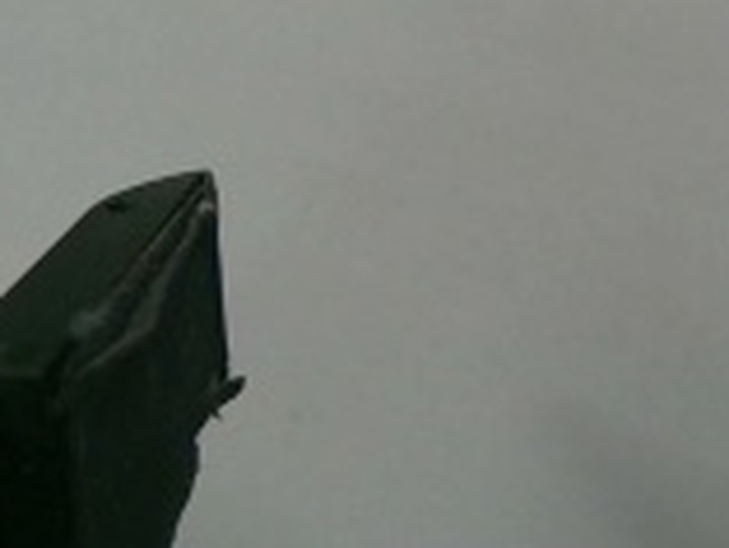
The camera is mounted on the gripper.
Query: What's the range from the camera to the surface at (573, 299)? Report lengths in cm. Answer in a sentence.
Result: In camera coordinates, the surface at (573, 299) has a depth of 16 centimetres.
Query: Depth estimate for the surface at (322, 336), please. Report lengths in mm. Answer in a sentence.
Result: The distance between the lens and the surface at (322, 336) is 162 millimetres.
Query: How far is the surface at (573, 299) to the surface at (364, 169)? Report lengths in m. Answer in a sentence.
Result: The real-world distance between the surface at (573, 299) and the surface at (364, 169) is approximately 0.04 metres.
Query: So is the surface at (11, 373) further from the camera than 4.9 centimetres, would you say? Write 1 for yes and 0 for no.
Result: 1
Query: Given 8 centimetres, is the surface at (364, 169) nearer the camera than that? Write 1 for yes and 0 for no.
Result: 0
